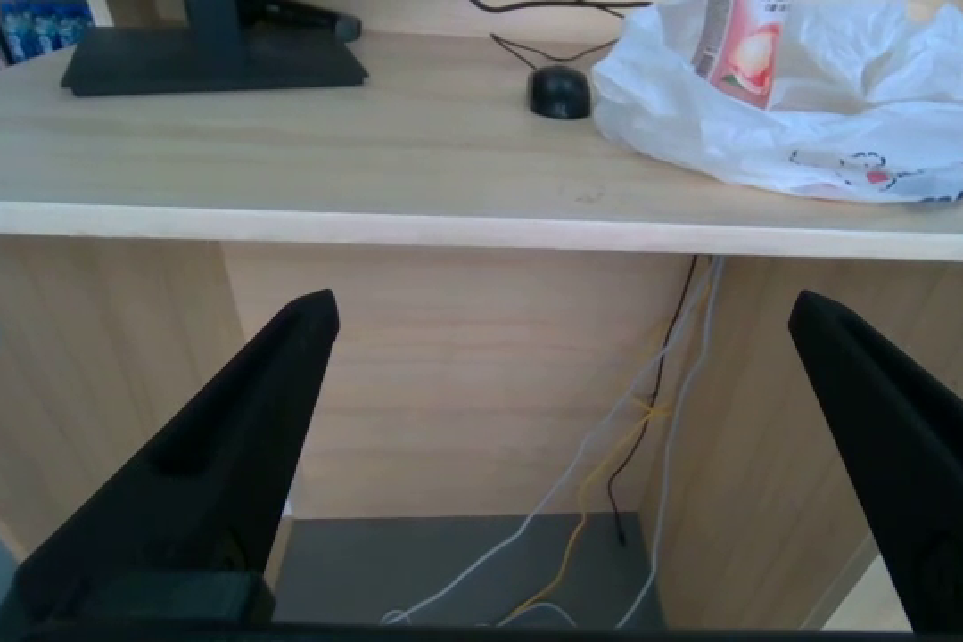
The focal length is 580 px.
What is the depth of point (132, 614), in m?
0.061
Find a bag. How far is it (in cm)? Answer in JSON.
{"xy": [865, 116], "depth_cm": 36.2}
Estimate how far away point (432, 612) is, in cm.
110.8
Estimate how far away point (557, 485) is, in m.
1.205
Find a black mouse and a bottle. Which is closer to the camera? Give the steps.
Black mouse: pixel (559, 82), depth ≈ 49.2 cm
Bottle: pixel (733, 61), depth ≈ 42.9 cm
Depths: 42.9 < 49.2
Answer: bottle
